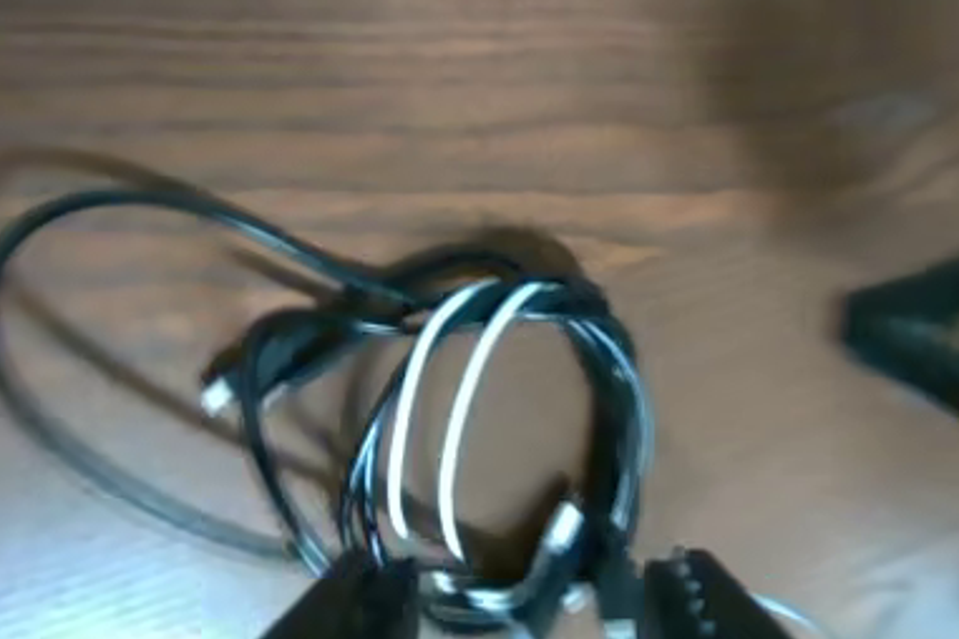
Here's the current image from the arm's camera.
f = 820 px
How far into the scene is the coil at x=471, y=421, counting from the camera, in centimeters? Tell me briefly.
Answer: Somewhere near 26.9 centimeters.
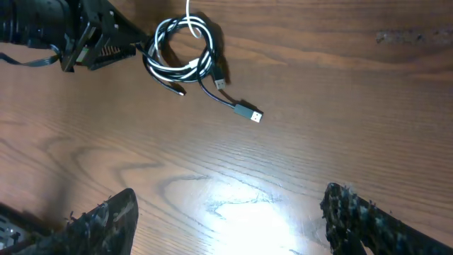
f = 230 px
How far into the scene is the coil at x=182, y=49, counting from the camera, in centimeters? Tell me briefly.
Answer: Somewhere near 36.5 centimeters.
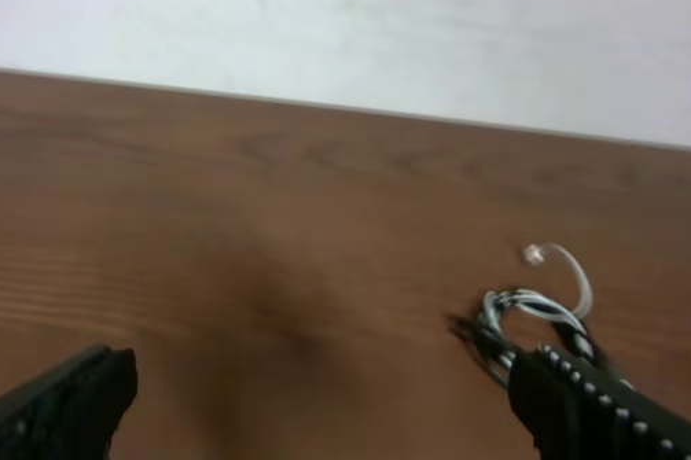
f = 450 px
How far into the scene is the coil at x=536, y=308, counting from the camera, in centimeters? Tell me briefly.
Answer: Somewhere near 43.7 centimeters.
